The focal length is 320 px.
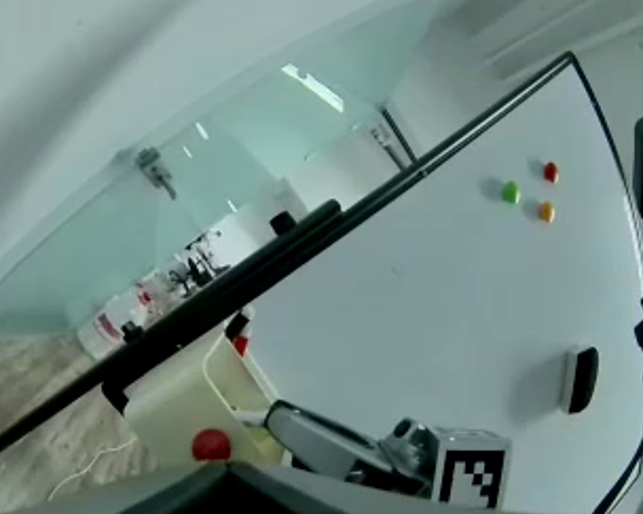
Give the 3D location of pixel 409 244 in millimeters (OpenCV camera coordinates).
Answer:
(101, -15, 383)

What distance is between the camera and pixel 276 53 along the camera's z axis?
0.93 m

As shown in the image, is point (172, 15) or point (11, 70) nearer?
point (11, 70)

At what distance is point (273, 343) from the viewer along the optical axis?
335 mm

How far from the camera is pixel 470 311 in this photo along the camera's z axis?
415mm

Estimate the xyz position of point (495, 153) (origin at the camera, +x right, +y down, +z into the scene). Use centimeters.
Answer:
(23.5, -13.8, 42.6)

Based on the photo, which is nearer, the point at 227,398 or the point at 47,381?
the point at 227,398

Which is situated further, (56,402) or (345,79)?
(345,79)

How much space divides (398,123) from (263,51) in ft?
3.97

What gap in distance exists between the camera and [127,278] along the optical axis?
1500 mm

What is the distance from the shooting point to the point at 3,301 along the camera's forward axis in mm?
742

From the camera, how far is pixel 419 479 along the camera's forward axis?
0.663ft

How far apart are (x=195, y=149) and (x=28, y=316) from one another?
1.01 m

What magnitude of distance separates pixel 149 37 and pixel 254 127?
72.6 cm

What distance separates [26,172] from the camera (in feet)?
1.63

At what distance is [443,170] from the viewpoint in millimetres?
398

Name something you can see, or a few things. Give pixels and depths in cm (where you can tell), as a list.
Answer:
- board eraser [576,379]
- red knob [210,445]: 20.0 cm

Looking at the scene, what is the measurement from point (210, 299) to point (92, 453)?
1392mm
